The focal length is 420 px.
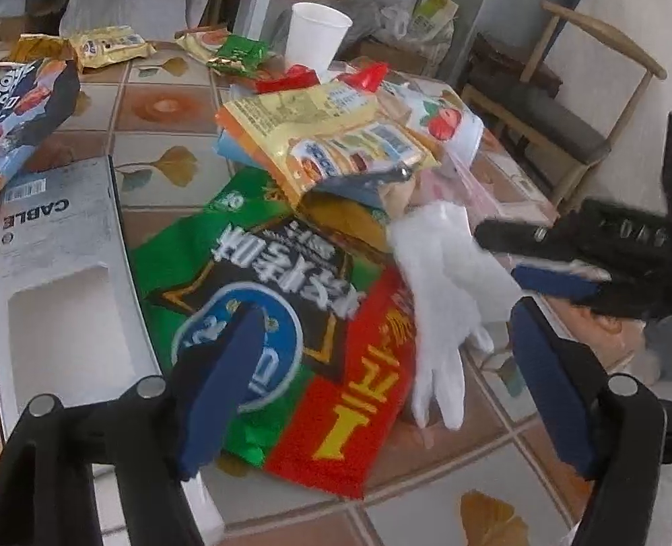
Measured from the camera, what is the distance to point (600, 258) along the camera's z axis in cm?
16.0

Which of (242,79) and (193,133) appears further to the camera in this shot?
(242,79)

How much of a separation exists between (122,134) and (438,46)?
5.661ft

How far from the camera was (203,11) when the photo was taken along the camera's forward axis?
3.966 feet

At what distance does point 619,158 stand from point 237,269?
1.569 metres

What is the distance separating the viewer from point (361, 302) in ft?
0.597

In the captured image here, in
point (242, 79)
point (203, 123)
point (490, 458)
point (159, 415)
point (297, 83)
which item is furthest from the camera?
point (242, 79)

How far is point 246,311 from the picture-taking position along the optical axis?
11.0 centimetres

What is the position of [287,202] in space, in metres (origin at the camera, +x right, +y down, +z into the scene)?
(-0.027, -0.039, 0.229)

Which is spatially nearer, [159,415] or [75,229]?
[159,415]

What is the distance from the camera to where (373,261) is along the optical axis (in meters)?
0.227

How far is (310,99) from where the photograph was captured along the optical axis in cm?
24.0

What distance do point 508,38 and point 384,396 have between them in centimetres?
198.0

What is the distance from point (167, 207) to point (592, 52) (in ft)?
5.875

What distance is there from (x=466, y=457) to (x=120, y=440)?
0.571 feet

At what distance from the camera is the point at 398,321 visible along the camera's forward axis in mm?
184

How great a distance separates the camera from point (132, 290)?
0.160 m

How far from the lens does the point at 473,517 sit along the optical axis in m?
0.166

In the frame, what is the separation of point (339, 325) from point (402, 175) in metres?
0.100

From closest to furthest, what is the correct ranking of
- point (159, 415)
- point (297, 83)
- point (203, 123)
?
point (159, 415) → point (297, 83) → point (203, 123)

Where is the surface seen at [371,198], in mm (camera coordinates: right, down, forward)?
(24, -50, 278)

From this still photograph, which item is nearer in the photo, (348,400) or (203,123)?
(348,400)

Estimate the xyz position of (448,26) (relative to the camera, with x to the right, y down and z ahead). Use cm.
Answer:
(47.8, -107.6, 153.8)
